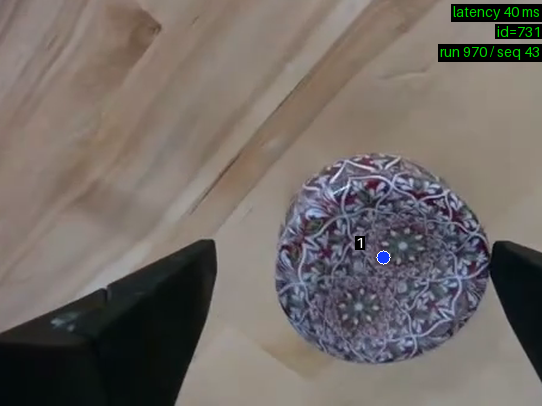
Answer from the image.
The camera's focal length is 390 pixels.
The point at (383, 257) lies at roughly 5 in from the camera.
